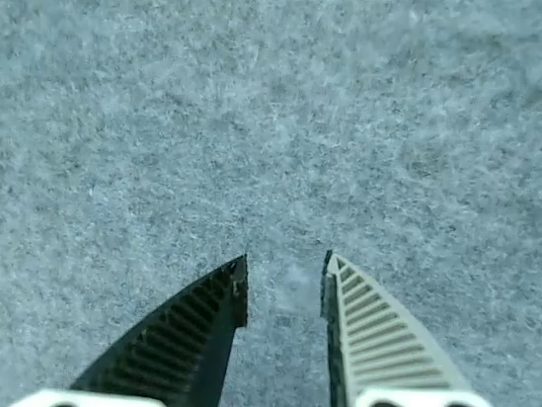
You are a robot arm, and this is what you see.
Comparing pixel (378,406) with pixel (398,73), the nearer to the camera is pixel (378,406).
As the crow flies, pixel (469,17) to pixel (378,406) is 0.113 m.
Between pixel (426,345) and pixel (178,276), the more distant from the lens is pixel (178,276).
